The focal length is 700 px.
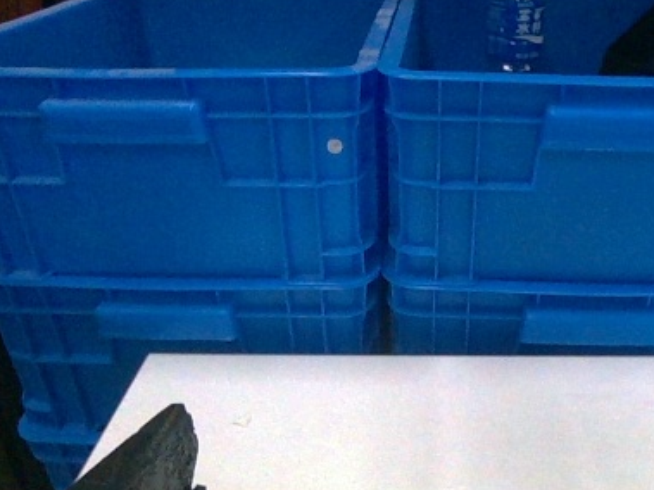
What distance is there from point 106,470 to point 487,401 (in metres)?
0.409

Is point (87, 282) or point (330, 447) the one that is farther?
point (87, 282)

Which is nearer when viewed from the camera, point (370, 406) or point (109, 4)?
point (370, 406)

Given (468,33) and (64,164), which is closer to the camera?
(64,164)

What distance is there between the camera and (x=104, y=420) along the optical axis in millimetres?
617

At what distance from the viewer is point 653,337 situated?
49.0 cm

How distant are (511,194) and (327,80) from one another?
14.4 cm

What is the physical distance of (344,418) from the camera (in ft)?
1.526

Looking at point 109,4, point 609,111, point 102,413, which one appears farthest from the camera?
point 109,4

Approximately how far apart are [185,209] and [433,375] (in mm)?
209

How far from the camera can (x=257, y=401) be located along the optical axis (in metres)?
0.488

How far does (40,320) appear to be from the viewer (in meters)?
0.570

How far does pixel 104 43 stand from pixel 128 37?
2.43 inches

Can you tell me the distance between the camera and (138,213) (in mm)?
507

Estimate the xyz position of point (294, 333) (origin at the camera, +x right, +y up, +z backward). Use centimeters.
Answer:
(-2.4, -6.8, -54.0)

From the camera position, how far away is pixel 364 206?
0.498 m

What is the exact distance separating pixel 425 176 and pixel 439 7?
1.312ft

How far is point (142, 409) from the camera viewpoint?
0.489m

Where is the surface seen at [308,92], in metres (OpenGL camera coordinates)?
(-0.011, 0.095, -0.442)

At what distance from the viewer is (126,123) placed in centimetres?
46.3

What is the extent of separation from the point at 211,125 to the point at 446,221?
168mm

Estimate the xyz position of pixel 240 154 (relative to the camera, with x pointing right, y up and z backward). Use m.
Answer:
(-0.055, 0.059, -0.473)

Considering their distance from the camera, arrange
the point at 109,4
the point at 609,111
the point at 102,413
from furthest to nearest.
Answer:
the point at 109,4 > the point at 102,413 > the point at 609,111
